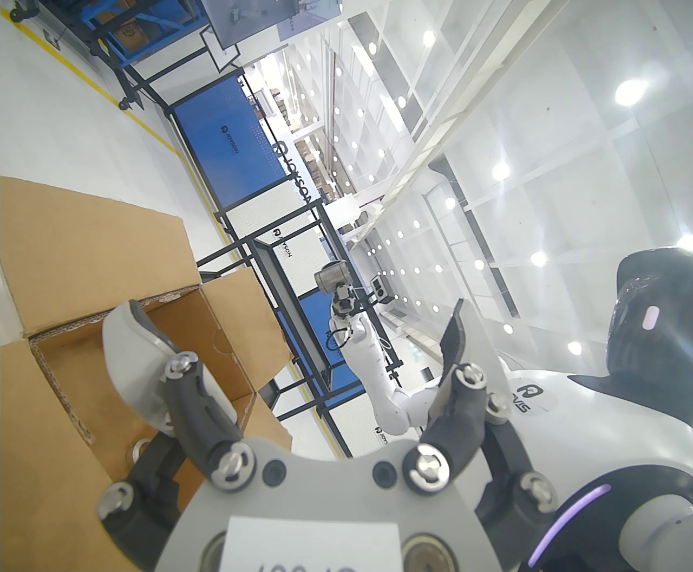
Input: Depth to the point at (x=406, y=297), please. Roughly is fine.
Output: Approx. 767 centimetres.
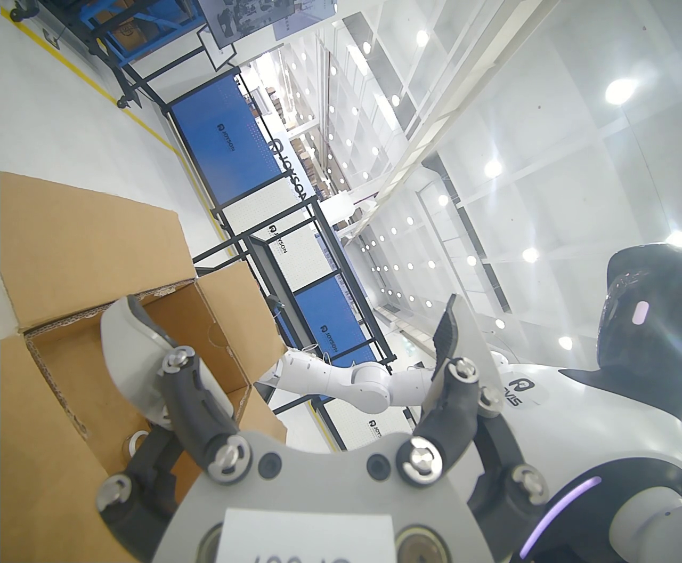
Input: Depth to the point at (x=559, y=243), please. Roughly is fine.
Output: Approx. 482 centimetres.
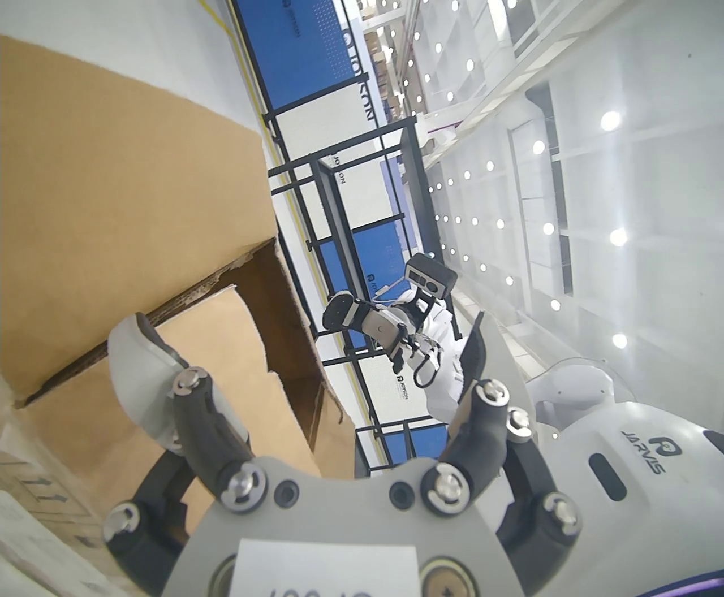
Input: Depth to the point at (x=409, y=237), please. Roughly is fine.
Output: Approx. 299 centimetres.
